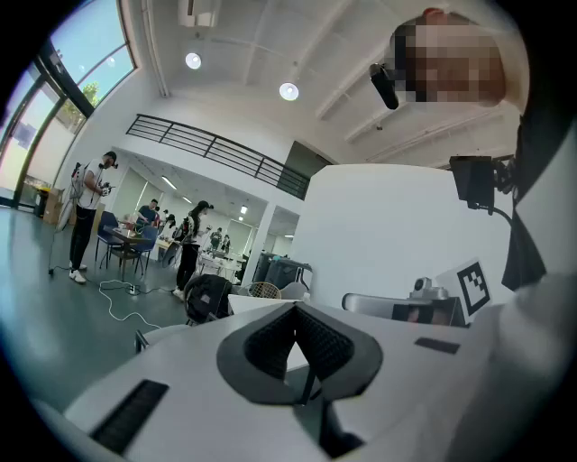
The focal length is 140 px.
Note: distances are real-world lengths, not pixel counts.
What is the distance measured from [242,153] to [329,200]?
108.10 inches

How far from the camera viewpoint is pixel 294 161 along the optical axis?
13.696 ft

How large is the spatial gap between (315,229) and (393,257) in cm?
167.4

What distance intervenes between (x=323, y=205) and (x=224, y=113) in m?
4.215

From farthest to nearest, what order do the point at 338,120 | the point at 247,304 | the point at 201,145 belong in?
1. the point at 338,120
2. the point at 201,145
3. the point at 247,304

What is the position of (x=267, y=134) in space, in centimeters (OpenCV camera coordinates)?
(-70.1, -307.9, 374.2)

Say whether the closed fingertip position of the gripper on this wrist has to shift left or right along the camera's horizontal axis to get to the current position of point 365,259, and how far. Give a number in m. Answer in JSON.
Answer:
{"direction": "right", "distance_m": 0.947}

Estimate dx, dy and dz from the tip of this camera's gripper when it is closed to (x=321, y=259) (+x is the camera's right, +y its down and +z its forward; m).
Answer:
(0.547, 0.427, 2.185)

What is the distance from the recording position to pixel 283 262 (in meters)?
2.022

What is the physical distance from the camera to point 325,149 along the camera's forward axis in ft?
13.719

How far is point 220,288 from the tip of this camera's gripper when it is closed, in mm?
1486

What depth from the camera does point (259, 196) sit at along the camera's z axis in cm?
352.4

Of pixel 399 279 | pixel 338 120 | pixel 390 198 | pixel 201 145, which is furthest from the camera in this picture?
pixel 338 120

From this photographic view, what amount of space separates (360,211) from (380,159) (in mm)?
4009

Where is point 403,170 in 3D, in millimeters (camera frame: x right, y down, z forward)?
(1541, -836, 1421)

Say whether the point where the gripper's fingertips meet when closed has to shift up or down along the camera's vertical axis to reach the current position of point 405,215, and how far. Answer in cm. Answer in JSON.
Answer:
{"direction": "up", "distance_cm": 24.5}

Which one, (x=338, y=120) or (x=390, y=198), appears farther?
(x=338, y=120)

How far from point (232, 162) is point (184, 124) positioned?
1956 mm

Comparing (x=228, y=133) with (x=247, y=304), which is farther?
(x=228, y=133)

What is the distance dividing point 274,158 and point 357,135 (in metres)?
2.978

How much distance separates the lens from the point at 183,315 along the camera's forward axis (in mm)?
1292

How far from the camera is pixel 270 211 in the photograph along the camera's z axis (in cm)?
362.5

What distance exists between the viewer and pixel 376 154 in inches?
167.25

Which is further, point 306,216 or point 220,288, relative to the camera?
point 306,216

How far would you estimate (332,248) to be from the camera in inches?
84.98

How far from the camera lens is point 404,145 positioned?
125.15 inches

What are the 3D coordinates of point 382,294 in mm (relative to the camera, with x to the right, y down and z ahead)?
(995, 671, 1205)
